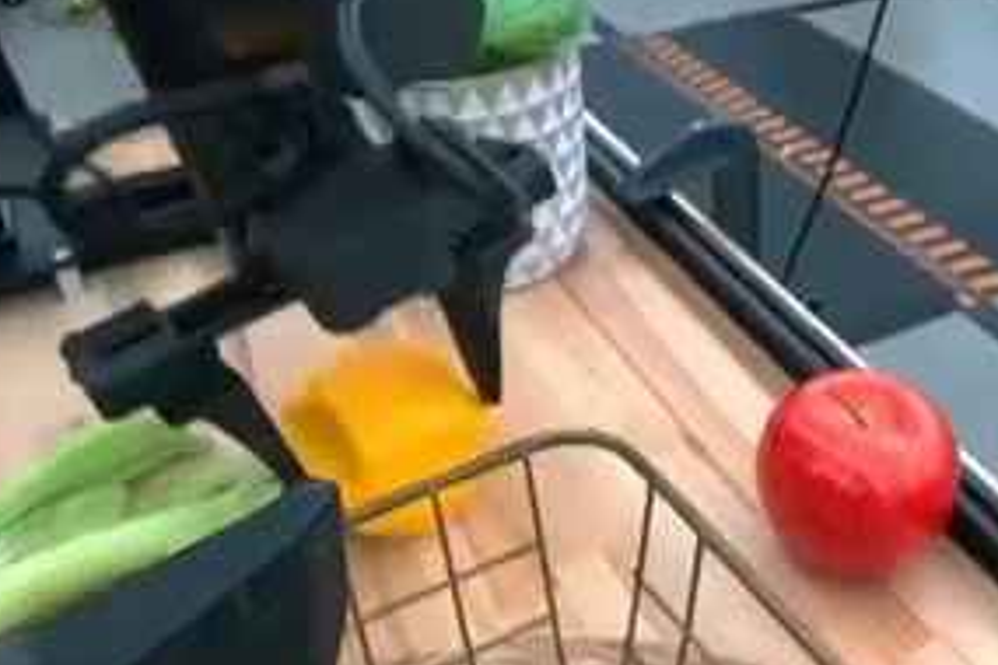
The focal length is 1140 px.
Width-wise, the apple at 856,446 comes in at 3 in.
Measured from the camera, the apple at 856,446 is 17 in away.
